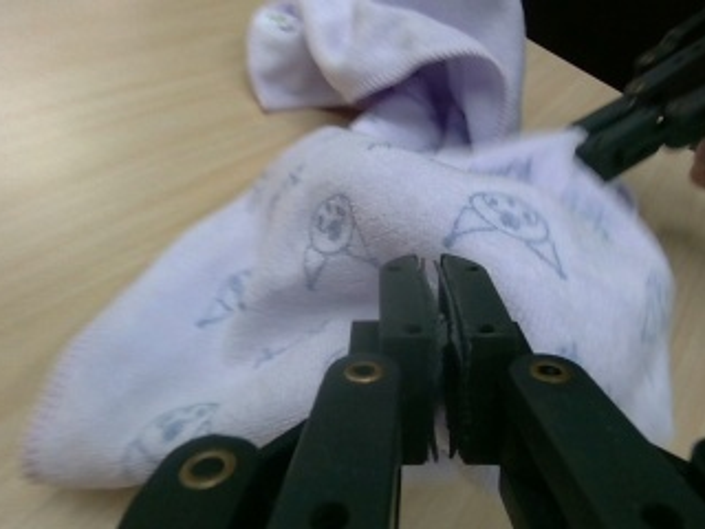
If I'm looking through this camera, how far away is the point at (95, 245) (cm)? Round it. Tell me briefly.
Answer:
The estimated depth of the point at (95, 245) from the camera is 20 cm.
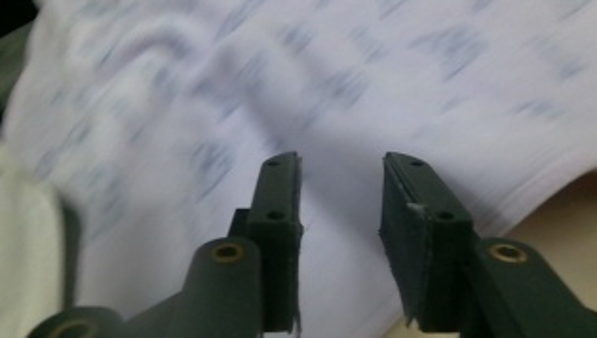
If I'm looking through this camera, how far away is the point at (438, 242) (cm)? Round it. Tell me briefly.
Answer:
The estimated depth of the point at (438, 242) from the camera is 7 cm.
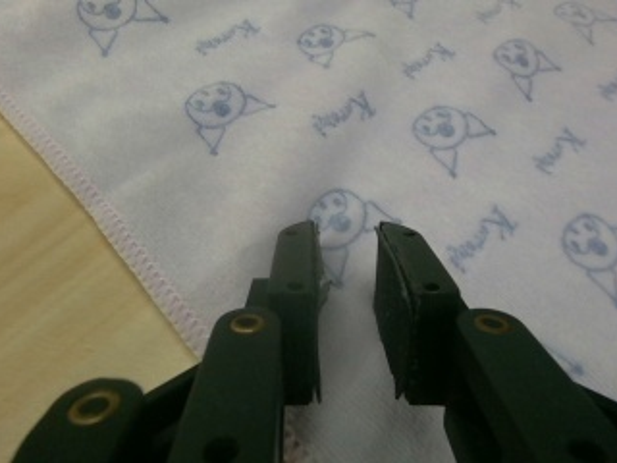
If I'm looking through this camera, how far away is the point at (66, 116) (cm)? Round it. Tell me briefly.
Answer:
The estimated depth of the point at (66, 116) from the camera is 12 cm.
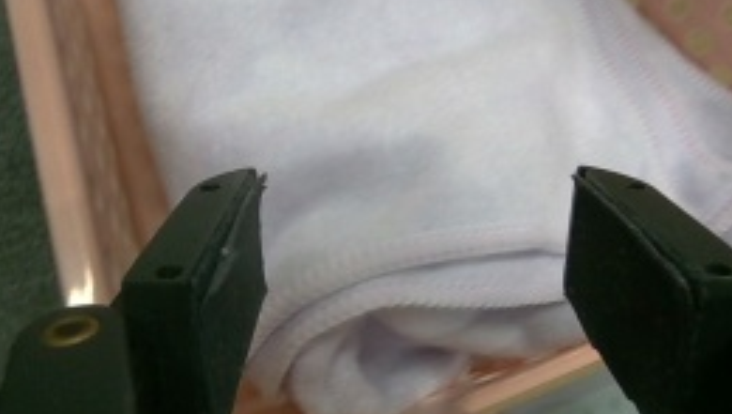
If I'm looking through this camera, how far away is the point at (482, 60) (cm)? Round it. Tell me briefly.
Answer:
The estimated depth of the point at (482, 60) from the camera is 19 cm.
